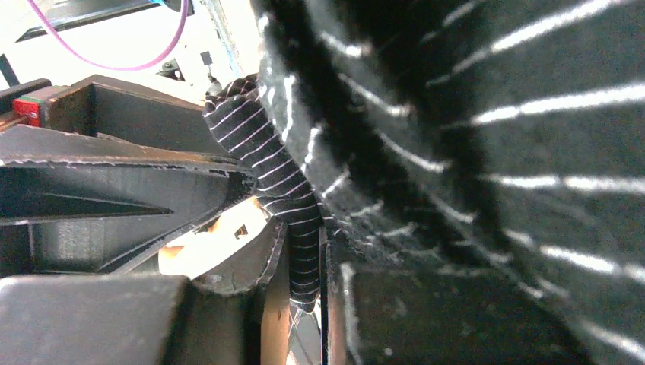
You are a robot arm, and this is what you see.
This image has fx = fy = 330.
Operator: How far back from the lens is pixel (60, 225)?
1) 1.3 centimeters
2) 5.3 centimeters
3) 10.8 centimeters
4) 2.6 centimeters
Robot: 3
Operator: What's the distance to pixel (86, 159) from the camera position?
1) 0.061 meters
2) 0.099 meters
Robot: 2
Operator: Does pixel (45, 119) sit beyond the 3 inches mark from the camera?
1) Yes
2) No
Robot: 1
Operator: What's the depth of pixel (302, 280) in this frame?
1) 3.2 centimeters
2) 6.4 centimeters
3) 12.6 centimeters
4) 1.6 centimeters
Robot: 3
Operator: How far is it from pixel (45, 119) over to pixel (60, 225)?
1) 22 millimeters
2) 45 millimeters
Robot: 2
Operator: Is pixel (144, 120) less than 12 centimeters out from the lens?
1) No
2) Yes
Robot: 1
